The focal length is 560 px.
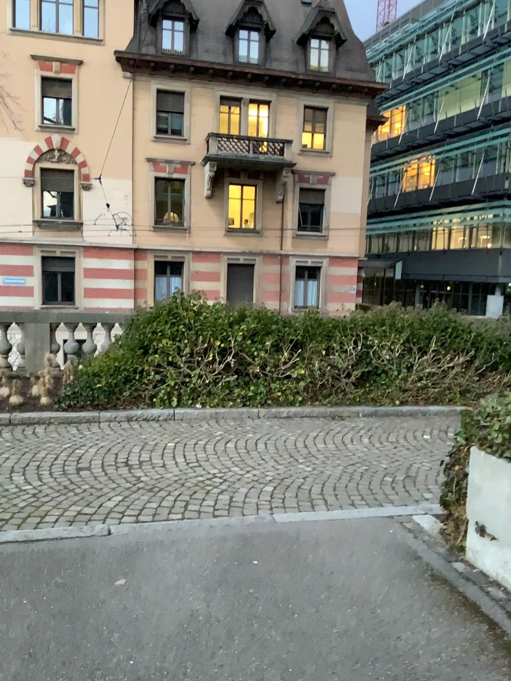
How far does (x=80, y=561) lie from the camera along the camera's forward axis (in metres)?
3.09

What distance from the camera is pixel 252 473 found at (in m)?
4.68

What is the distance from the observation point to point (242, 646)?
232cm

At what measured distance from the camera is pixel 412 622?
2656 millimetres

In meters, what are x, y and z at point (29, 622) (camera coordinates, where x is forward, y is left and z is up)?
(2.50, 1.00, -1.29)

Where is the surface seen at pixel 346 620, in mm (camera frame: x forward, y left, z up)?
(2621, -426, -1336)

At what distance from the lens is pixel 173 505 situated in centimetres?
408

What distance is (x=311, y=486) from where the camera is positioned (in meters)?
4.57

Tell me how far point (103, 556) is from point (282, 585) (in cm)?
102

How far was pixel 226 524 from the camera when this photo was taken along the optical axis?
365 centimetres

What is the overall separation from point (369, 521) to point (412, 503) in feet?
2.74

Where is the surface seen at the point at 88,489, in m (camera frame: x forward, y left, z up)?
(4.33, 1.28, -1.20)

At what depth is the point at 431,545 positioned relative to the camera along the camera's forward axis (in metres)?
3.37

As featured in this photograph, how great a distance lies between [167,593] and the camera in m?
2.80
